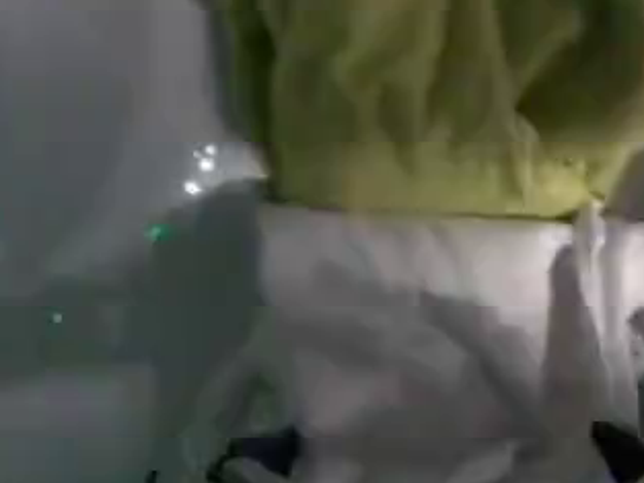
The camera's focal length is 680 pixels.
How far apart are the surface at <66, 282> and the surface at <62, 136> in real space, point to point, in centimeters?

about 4 centimeters

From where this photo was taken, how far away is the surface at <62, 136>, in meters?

about 0.17 meters

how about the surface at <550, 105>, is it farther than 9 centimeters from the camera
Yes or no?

yes

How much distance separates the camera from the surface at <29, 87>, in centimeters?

about 17 centimeters

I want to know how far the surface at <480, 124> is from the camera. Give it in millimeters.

about 157 millimeters

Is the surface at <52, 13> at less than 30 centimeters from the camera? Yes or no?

yes

